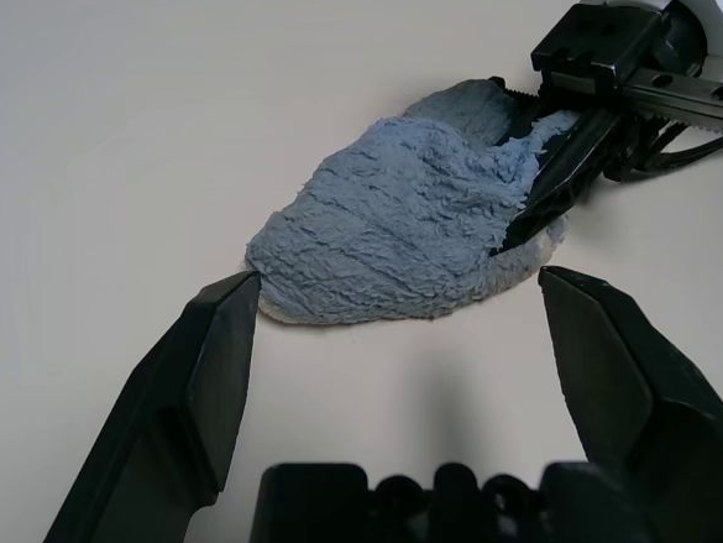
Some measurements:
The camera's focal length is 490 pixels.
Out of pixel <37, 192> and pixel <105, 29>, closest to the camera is pixel <37, 192>.
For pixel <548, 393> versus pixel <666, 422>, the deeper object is pixel <548, 393>.
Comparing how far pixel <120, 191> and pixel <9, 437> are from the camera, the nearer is pixel <9, 437>.
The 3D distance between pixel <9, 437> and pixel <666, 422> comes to 18.0 centimetres.
